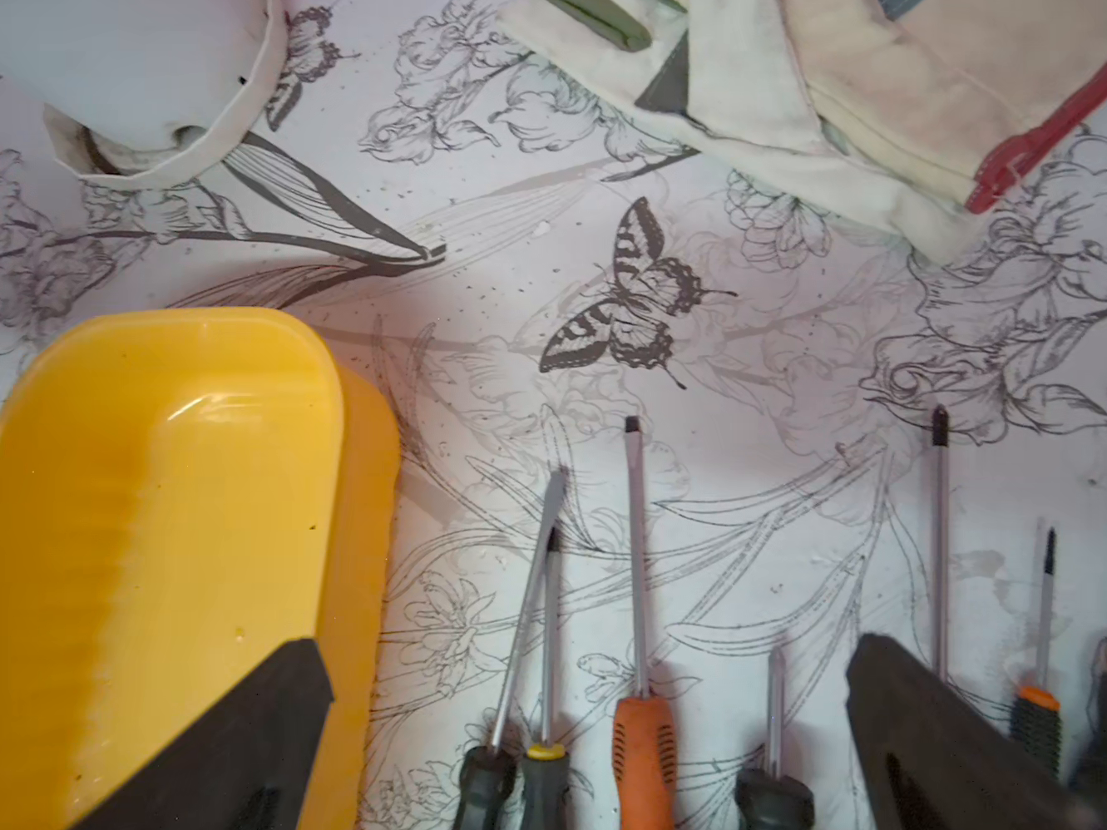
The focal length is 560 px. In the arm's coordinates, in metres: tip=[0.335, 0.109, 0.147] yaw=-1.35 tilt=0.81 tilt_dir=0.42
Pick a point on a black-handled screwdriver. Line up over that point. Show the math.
Black-handled screwdriver: pixel (772, 797)
Going straight down, the gripper lands at: (657, 609)
Gap right in the image ≈ 0.037 m
Gap up in the image ≈ -0.049 m
Image right, in the arm's axes = (cos(yaw), sin(yaw)) = (cos(-1.35), sin(-1.35)) = (0.219, -0.976)
Image up, in the arm's axes = (-sin(yaw), cos(yaw)) = (0.976, 0.219)
Move = gap right × image right + gap up × image up = 0.037 × (0.219, -0.976) + (-0.049) × (0.976, 0.219) = (-0.040, -0.047) m
Goal = tip + move = (0.335, 0.109) + (-0.040, -0.047) = (0.295, 0.062) m
Length of the move = √((-0.040)² + (-0.047)²) = 0.062 m
Lined up to begin with (within 0.02 m)? 0.062 ≥ 0.02, so no
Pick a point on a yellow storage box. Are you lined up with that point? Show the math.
Yellow storage box: pixel (178, 527)
Going straight down, the gripper lands at: (657, 609)
Gap right in the image ≈ -0.231 m
Gap up in the image ≈ 0.029 m
Image right, in the arm's axes = (cos(yaw), sin(yaw)) = (cos(-1.35), sin(-1.35)) = (0.219, -0.976)
Image up, in the arm's axes = (-sin(yaw), cos(yaw)) = (0.976, 0.219)
Move = gap right × image right + gap up × image up = -0.231 × (0.219, -0.976) + 0.029 × (0.976, 0.219) = (-0.022, 0.232) m
Goal = tip + move = (0.335, 0.109) + (-0.022, 0.232) = (0.313, 0.341) m
Length of the move = √((-0.022)² + 0.232²) = 0.233 m
Lined up (within 0.02 m)? 0.233 ≥ 0.02, so no
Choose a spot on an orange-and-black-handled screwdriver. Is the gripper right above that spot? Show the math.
Orange-and-black-handled screwdriver: pixel (1038, 711)
Going straight down, the gripper lands at: (657, 609)
Gap right in the image ≈ 0.124 m
Gap up in the image ≈ -0.025 m
Image right, in the arm's axes = (cos(yaw), sin(yaw)) = (cos(-1.35), sin(-1.35)) = (0.219, -0.976)
Image up, in the arm's axes = (-sin(yaw), cos(yaw)) = (0.976, 0.219)
Move = gap right × image right + gap up × image up = 0.124 × (0.219, -0.976) + (-0.025) × (0.976, 0.219) = (0.003, -0.126) m
Goal = tip + move = (0.335, 0.109) + (0.003, -0.126) = (0.338, -0.017) m
Length of the move = √(0.003² + (-0.126)²) = 0.126 m
Lined up (within 0.02 m)? 0.126 ≥ 0.02, so no
